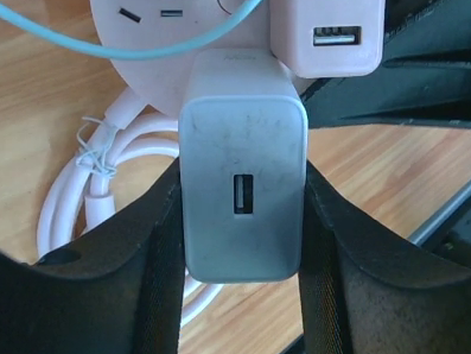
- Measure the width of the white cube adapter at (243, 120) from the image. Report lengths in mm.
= 30
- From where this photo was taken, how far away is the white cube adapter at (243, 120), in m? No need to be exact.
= 0.11
